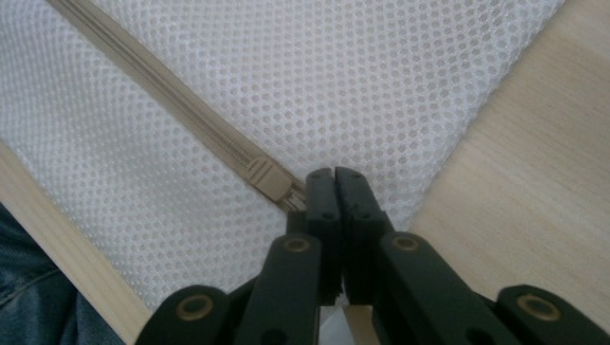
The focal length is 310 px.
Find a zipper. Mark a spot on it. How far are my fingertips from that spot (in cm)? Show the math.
Where the fingertips would meet: pixel (329, 190), depth ~ 11.2 cm
Zipper: pixel (265, 176), depth ~ 10.4 cm
Ahead = object depth - fingertip depth = 10.4 - 11.2 = -0.8 cm
Right of the fingertips ~ -2.2 cm
Down from the fingertips ~ -0.5 cm
Straight-line distance = sqrt(ahead**2 + right**2 + down**2) = sqrt((-0.8)**2 + (-2.2)**2 + (-0.5)**2) = 2.4 cm
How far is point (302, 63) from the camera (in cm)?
11.9
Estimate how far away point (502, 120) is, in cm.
11.4
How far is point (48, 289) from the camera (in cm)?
21.2
